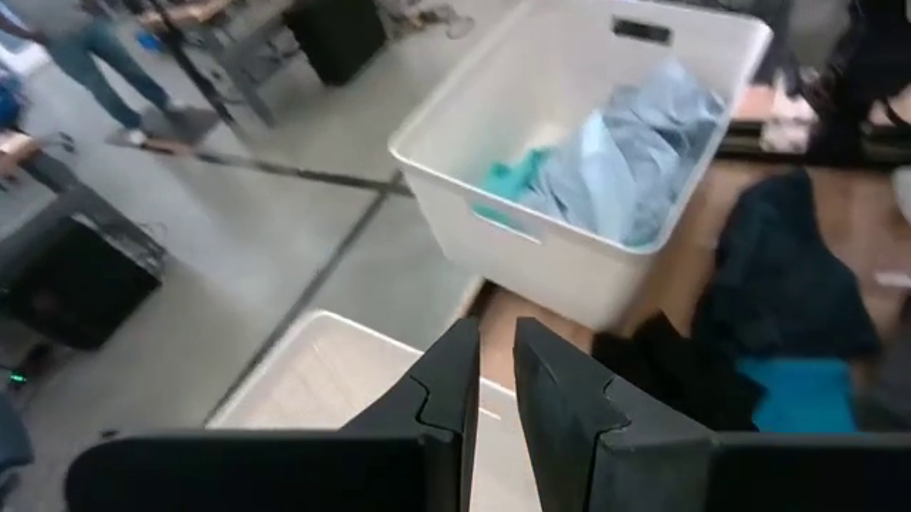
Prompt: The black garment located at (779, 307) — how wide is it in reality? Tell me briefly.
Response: Roughly 18 cm.

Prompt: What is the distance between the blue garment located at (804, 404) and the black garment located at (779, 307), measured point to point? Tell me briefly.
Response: About 10 cm, straight-line.

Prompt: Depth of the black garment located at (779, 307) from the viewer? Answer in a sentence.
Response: It's roughly 49 cm from the lens.

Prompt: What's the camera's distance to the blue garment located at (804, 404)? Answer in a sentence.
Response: Its depth is about 45 cm.

